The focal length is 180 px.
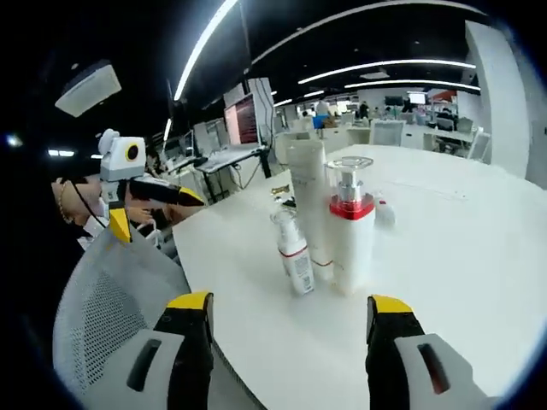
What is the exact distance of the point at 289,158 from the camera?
0.20m

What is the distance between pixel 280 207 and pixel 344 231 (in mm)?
326

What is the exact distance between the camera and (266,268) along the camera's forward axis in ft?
0.96

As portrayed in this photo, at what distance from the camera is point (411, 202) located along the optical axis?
36.1 cm

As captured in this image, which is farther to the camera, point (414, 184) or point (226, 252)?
point (414, 184)

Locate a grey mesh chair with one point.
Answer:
[103, 316]

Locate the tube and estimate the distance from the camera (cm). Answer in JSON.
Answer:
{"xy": [308, 191], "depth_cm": 18.7}

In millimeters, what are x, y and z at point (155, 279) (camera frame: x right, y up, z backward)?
(-223, -115, -236)

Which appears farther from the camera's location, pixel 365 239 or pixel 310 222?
pixel 310 222

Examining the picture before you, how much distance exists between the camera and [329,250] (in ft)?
0.68

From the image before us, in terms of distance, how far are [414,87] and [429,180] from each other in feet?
21.07

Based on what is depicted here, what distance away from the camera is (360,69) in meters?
3.83

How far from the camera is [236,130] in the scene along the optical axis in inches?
32.75

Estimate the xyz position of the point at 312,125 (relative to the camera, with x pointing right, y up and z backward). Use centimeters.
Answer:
(51.2, 163.1, -304.0)

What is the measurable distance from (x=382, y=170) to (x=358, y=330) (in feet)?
1.91

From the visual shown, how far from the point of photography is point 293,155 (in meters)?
0.19

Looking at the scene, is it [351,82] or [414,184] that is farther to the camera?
[351,82]

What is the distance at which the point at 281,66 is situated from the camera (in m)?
3.56

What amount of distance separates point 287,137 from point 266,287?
376.0 centimetres
